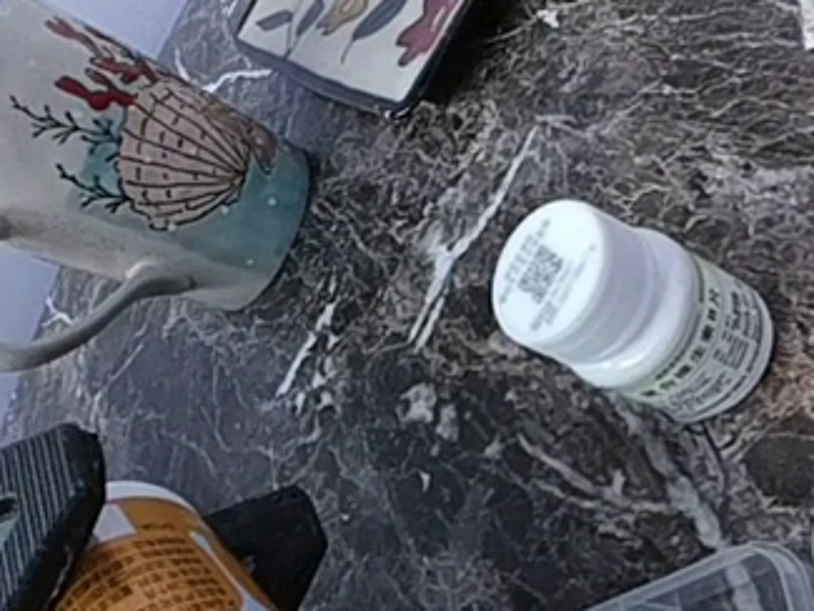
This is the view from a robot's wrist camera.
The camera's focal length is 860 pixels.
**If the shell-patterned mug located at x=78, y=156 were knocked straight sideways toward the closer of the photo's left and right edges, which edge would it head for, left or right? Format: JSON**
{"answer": "left"}

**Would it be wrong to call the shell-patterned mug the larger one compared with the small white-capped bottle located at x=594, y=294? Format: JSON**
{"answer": "no"}

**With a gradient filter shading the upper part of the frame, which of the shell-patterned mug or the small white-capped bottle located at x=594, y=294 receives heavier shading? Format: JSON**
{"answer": "the shell-patterned mug"}

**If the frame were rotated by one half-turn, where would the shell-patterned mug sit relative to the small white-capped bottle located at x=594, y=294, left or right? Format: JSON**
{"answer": "right"}

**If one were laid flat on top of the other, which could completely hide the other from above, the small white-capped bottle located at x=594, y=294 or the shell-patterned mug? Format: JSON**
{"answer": "the shell-patterned mug"}

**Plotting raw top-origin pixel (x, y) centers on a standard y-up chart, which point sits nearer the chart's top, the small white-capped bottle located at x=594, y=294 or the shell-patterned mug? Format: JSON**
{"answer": "the small white-capped bottle"}

